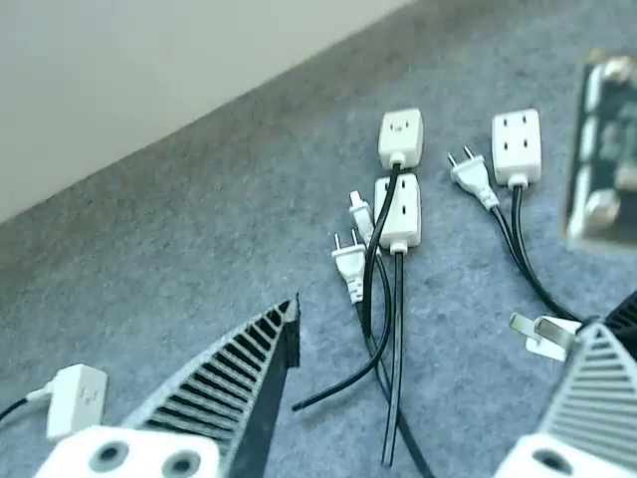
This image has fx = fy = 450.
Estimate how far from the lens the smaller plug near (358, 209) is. 0.309 m
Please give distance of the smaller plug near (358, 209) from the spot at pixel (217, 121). 0.197 m
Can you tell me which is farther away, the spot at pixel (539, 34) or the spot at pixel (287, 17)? The spot at pixel (287, 17)
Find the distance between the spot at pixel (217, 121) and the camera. 0.431 m
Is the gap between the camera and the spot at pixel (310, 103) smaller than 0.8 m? Yep
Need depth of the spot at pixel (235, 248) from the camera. 0.342 m
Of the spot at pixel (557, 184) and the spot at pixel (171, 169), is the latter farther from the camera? Yep
